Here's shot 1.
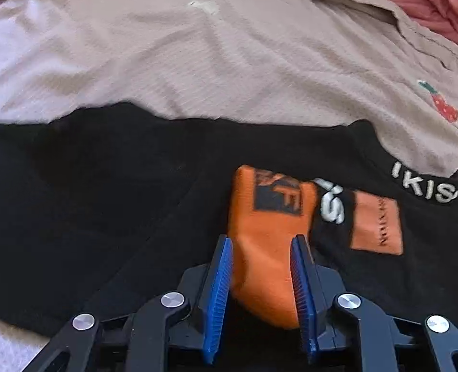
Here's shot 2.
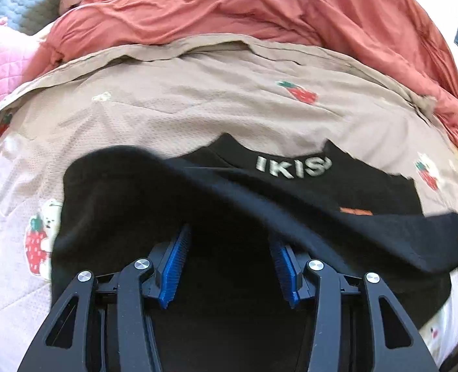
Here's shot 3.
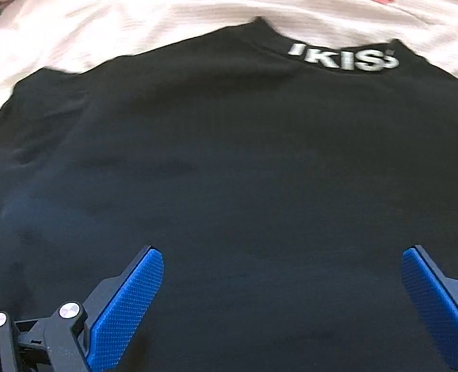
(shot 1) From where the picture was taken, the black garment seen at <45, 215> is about 15.3 centimetres away.
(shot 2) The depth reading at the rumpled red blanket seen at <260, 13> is 32.2 centimetres.
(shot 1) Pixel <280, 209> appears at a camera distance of 16.5 centimetres.
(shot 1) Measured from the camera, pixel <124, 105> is 17.7 centimetres away.
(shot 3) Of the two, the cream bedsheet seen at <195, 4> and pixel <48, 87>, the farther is the cream bedsheet seen at <195, 4>.
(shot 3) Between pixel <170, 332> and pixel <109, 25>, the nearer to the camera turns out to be pixel <170, 332>.
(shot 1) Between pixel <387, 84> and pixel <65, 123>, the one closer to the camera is pixel <65, 123>.
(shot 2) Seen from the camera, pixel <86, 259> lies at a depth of 11.7 centimetres.
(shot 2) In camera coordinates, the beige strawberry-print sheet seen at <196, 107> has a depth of 23.6 centimetres.
